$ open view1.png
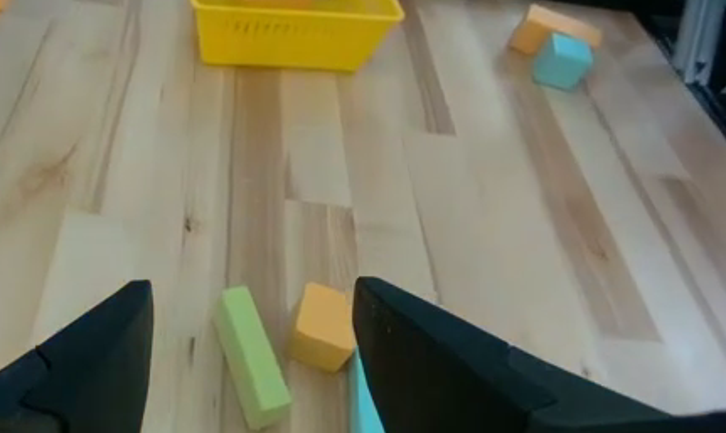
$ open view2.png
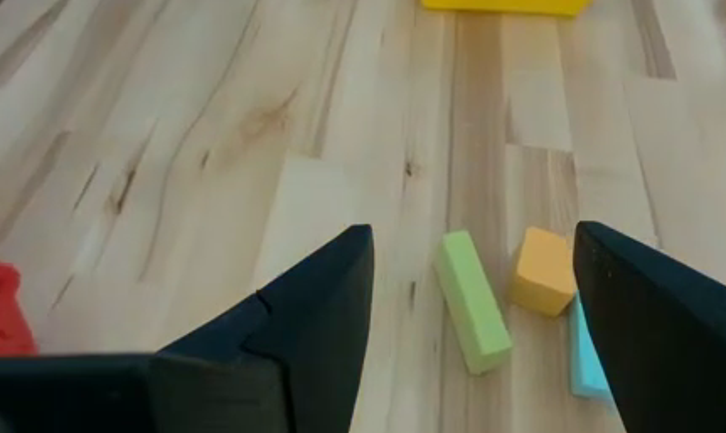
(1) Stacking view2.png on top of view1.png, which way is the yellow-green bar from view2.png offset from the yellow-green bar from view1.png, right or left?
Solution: right
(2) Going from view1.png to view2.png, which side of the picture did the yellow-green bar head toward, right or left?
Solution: right
